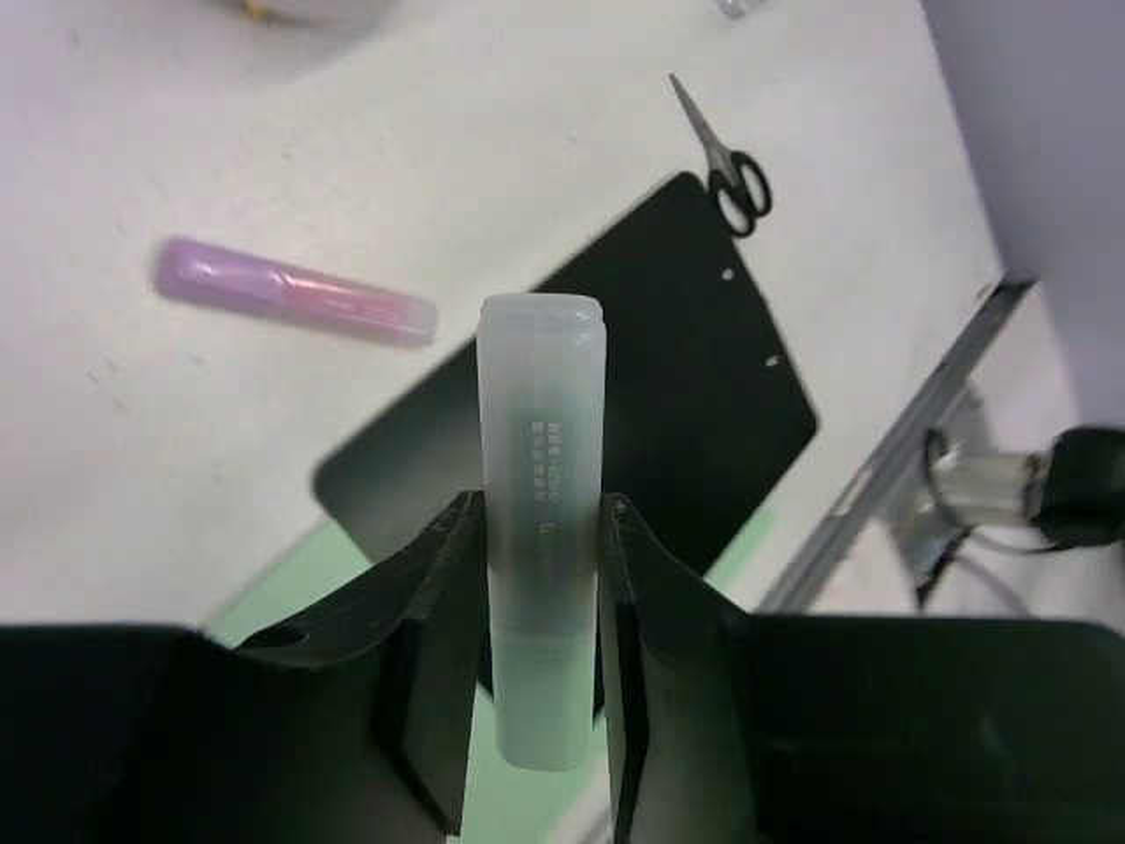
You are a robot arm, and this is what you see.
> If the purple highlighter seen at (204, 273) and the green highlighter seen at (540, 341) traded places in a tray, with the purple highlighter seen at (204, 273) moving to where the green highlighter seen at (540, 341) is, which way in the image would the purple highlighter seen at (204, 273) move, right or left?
right
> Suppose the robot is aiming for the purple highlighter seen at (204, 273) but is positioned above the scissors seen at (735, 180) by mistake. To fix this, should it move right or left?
left
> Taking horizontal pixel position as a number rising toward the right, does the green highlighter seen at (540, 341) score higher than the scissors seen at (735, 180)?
no
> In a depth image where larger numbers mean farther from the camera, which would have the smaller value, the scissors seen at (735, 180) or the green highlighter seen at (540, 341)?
the green highlighter
